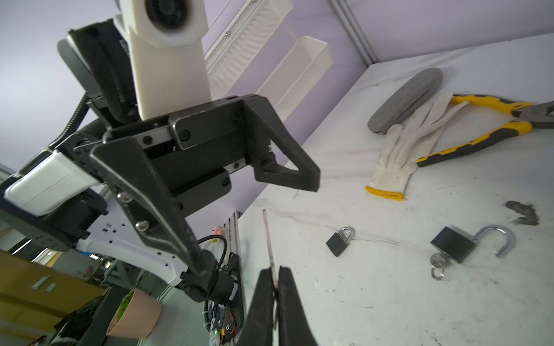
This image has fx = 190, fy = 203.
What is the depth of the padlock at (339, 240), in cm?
34.7
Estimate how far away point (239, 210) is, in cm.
78.7
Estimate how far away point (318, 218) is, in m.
0.433
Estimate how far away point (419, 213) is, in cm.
29.0
